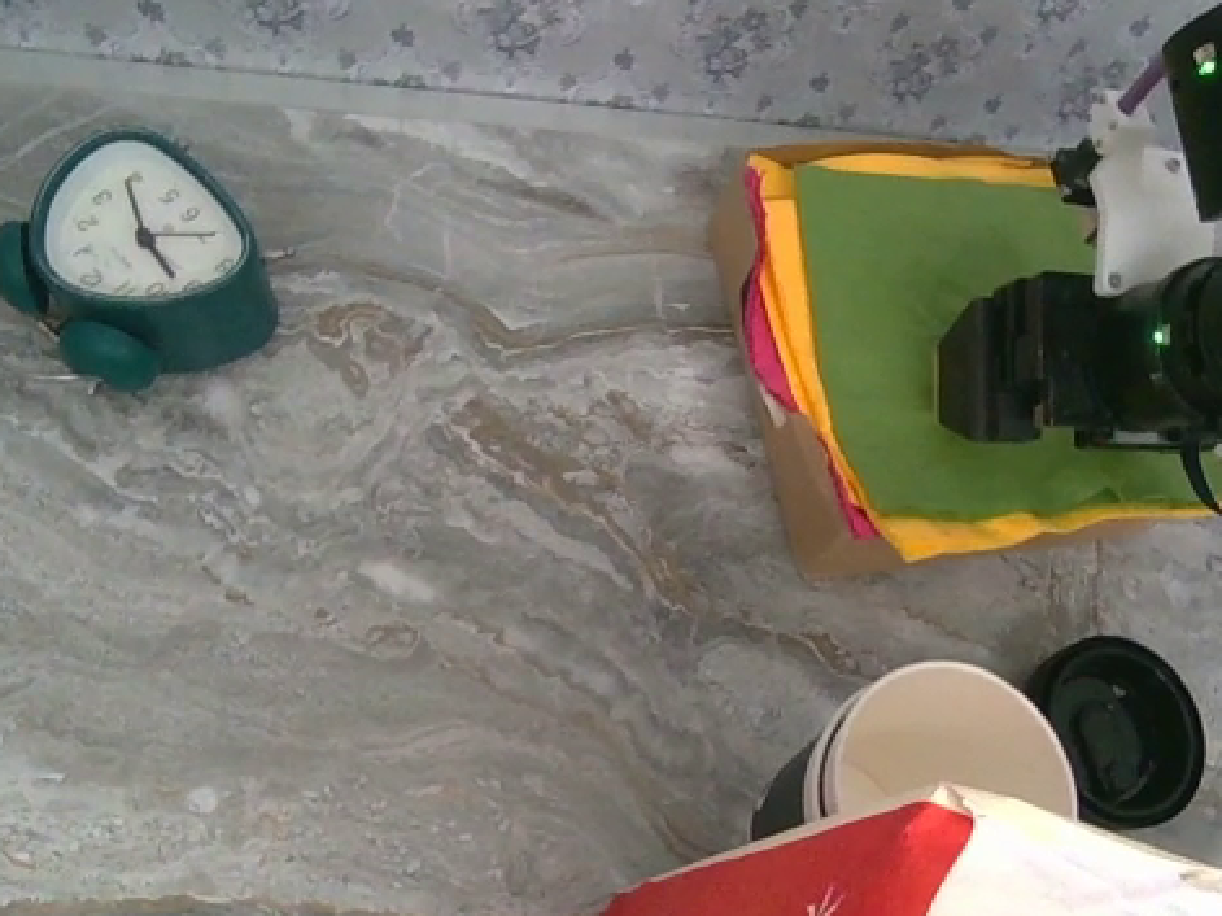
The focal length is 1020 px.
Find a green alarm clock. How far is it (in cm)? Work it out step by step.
Position in the image: (125, 240)
Endpoints: (59, 351), (226, 192)
Span in pixels = √((226 - 59)² + (351 - 192)²) = 231 px
Physical span ≈ 9.1 cm
Distance = focal length × physical span / span in pixels = 1020 × 9.1 / 231 = 40.2 cm
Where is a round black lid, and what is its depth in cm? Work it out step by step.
Position in the image: (1122, 727)
Endpoints: (1086, 640), (1165, 821)
Span in pixels = √((1165 - 1086)² + (821 - 640)²) = 197 px
Physical span ≈ 8.9 cm
Distance = focal length × physical span / span in pixels = 1020 × 8.9 / 197 = 46.1 cm
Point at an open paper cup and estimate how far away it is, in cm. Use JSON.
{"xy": [927, 748], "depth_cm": 34.4}
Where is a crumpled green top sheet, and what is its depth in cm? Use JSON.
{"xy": [919, 307], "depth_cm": 49.5}
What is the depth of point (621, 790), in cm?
43.1
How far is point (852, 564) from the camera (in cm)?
47.0
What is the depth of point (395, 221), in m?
0.496
